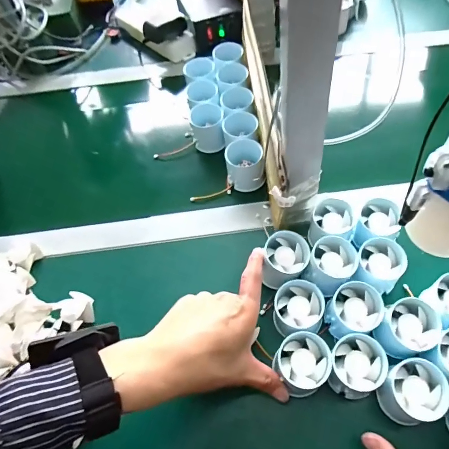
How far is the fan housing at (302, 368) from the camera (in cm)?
36.0
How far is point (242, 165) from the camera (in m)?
0.469
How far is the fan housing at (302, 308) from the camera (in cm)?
38.3
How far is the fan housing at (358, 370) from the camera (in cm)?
35.8
